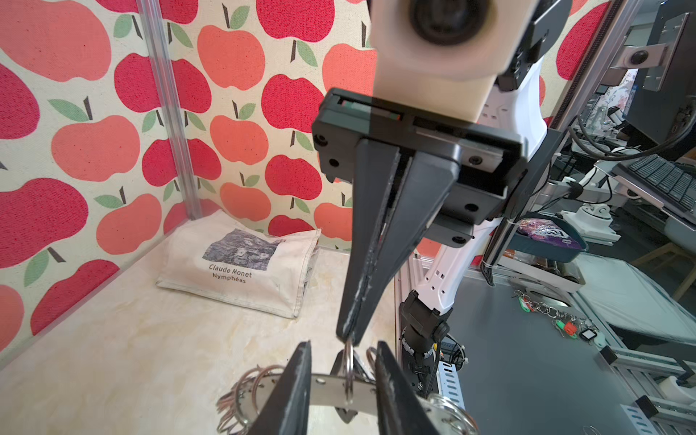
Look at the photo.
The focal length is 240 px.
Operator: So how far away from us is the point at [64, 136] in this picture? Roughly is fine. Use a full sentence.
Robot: Measured from the camera, the point at [64, 136] is 20 in away.
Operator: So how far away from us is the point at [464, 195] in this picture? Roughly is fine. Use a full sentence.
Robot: Measured from the camera, the point at [464, 195] is 5 in away.
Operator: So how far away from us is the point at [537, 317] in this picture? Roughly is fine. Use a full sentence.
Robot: Measured from the camera, the point at [537, 317] is 26 in away.
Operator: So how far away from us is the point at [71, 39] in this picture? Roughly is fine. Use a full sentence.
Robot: Measured from the camera, the point at [71, 39] is 19 in away.
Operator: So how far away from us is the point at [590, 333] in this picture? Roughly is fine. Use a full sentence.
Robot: Measured from the camera, the point at [590, 333] is 25 in away.
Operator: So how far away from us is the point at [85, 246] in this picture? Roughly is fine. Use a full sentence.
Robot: Measured from the camera, the point at [85, 246] is 23 in away.
